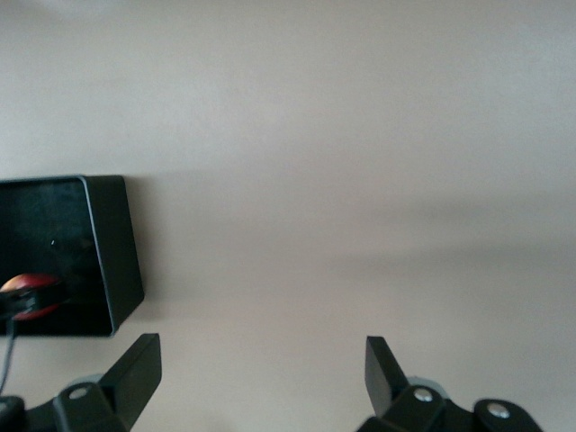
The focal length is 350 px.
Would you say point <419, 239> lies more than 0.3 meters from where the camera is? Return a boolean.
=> True
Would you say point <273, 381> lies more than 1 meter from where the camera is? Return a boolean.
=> False
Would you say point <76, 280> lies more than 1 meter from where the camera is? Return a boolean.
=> False
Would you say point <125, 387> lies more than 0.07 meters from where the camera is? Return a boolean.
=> True
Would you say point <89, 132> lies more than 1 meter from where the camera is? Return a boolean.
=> False
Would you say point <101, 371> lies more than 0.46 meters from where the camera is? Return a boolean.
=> True
